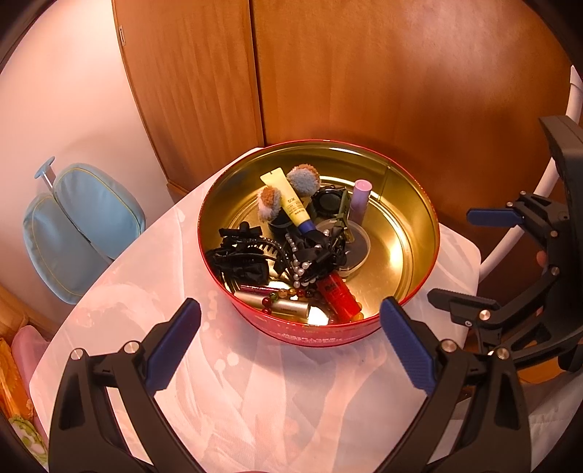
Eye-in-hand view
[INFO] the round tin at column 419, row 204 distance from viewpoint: 24.2 cm.
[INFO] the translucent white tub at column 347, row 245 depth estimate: No translucent white tub visible.
